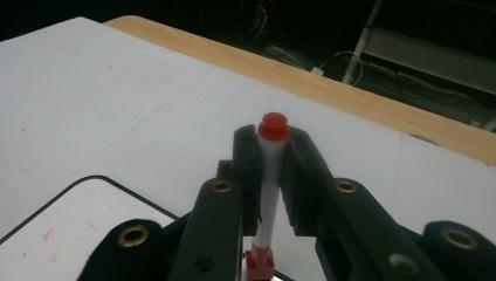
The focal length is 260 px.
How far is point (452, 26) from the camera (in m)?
1.183
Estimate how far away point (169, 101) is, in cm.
28.5
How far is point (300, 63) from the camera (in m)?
1.683
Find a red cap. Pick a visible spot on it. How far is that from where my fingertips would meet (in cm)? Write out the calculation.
Where the fingertips would meet: at (267, 155), depth: about 11.2 cm
Red cap: at (273, 131), depth: about 8.9 cm
Forward = object depth - fingertip depth = 8.9 - 11.2 = -2.3 cm
Right of the fingertips: about 0.0 cm
Down from the fingertips: about -1.0 cm
Straight-line distance = sqrt(forward^2 + right^2 + down^2) = sqrt((-2.3)^2 + 0.0^2 + (-1.0)^2) = 2.5 cm
